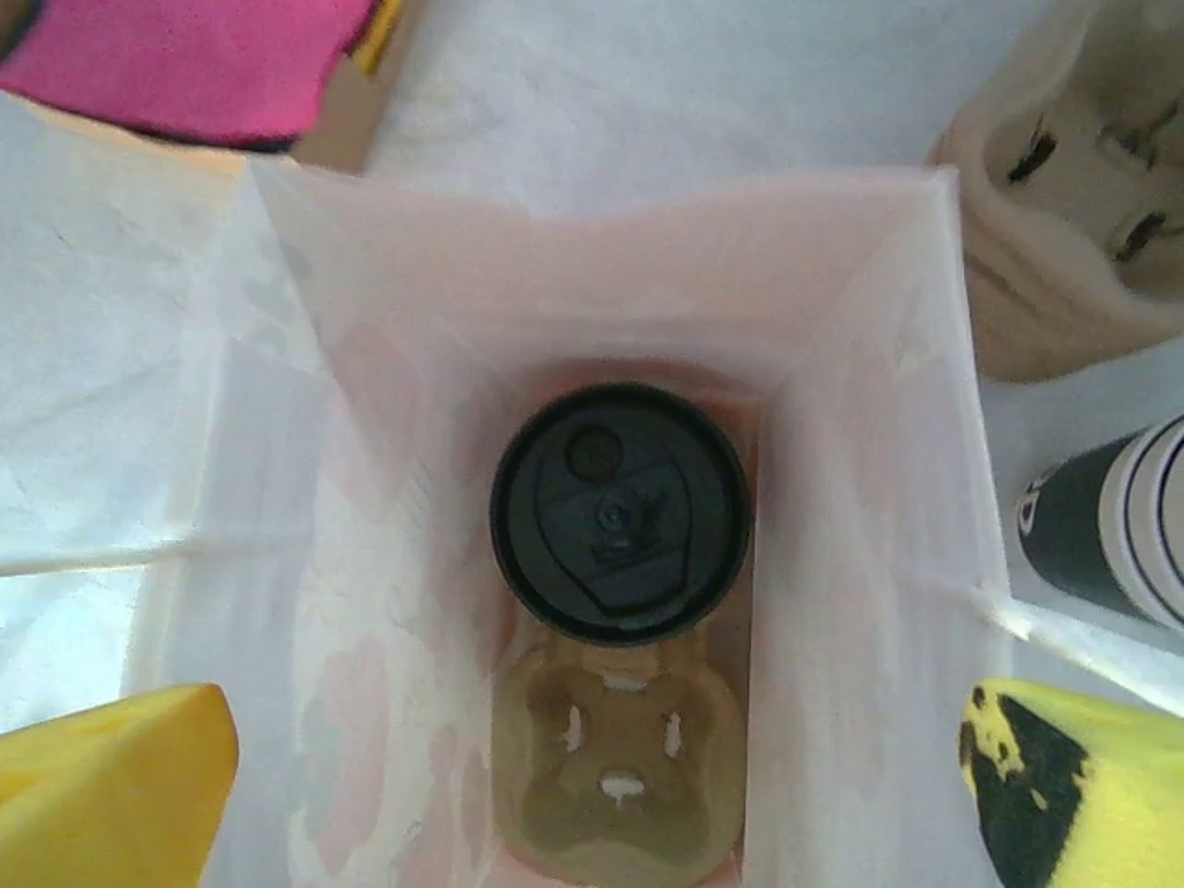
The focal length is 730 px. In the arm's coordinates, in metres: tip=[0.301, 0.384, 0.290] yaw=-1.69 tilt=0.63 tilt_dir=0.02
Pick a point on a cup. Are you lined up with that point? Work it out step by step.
Cup: pixel (1099, 518)
Where the gripper would land if lowered vertically: (649, 608)
Error right in the image ≈ 0.161 m
Error up in the image ≈ 0.034 m
Image right, in the arm's axes = (cos(yaw), sin(yaw)) = (cos(-1.69), sin(-1.69)) = (-0.119, -0.993)
Image up, in the arm's axes = (-sin(yaw), cos(yaw)) = (0.993, -0.119)
Move = error right × image right + error up × image up = 0.161 × (-0.119, -0.993) + 0.034 × (0.993, -0.119) = (0.015, -0.164) m
Goal = tip + move = (0.301, 0.384) + (0.015, -0.164) = (0.316, 0.220) m
Distance to move = √(0.015² + (-0.164)²) = 0.165 m
Lined up (within 0.02 m)? 0.165 ≥ 0.02, so no
